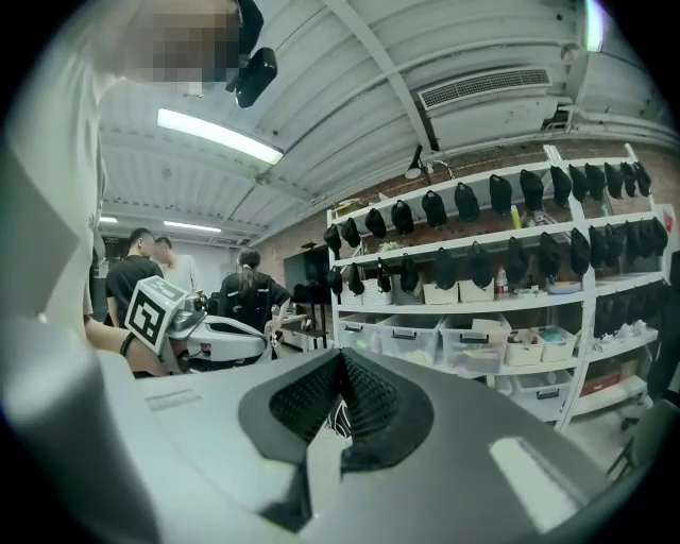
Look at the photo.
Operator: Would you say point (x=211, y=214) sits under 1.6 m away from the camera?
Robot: No.
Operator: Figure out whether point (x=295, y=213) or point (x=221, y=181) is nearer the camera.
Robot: point (x=221, y=181)
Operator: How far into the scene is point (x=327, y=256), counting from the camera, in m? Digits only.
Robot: 1.85
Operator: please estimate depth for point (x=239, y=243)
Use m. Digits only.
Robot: 4.66
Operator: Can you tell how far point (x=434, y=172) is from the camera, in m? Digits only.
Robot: 1.49
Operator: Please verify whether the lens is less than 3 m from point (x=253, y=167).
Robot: Yes.
